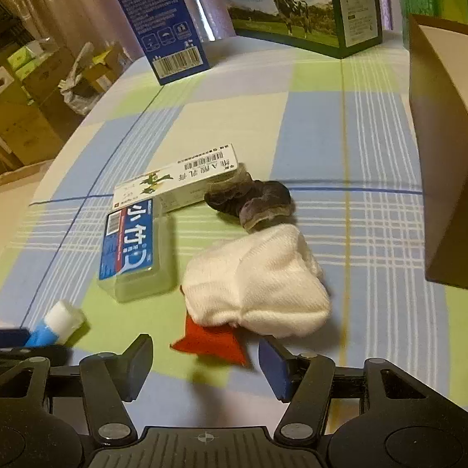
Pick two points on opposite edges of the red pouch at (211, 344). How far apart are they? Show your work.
Actual size ≈ 1.8 cm
Edges: (209, 356), (216, 326)
Apparent size = √((216 - 209)² + (356 - 326)²) = 31 px
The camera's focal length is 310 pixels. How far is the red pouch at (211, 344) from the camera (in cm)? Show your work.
Distance from the camera = focal length · actual size / apparent size = 310 · 1.8 / 31 = 18.0 cm
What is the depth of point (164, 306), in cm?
23.2
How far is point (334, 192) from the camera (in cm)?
24.1
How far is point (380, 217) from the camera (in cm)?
21.6
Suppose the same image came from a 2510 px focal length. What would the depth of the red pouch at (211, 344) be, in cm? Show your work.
Distance from the camera = focal length · actual size / apparent size = 2510 · 1.8 / 31 = 145.7 cm
